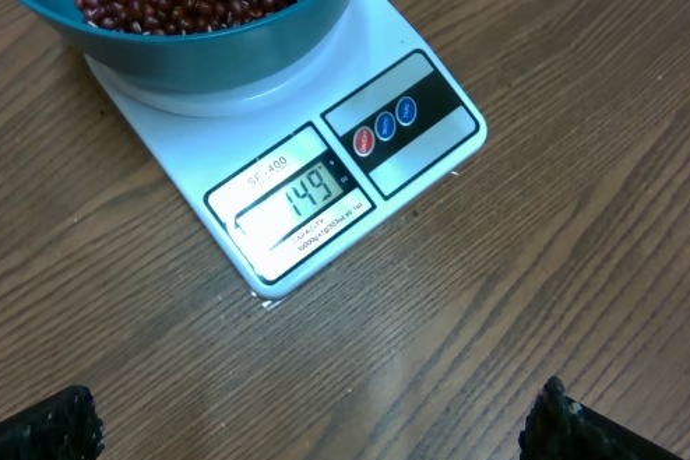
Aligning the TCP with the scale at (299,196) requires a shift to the left.
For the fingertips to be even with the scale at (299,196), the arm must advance 0.145 m.
